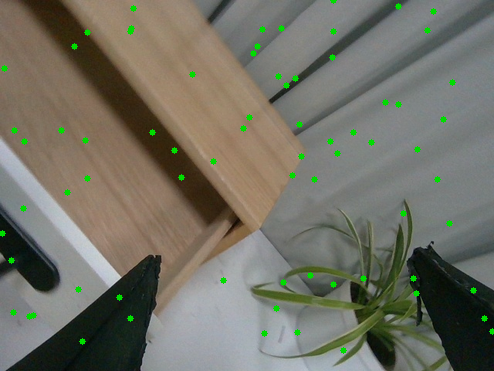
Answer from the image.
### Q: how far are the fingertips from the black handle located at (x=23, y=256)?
14.5 cm in a straight line.

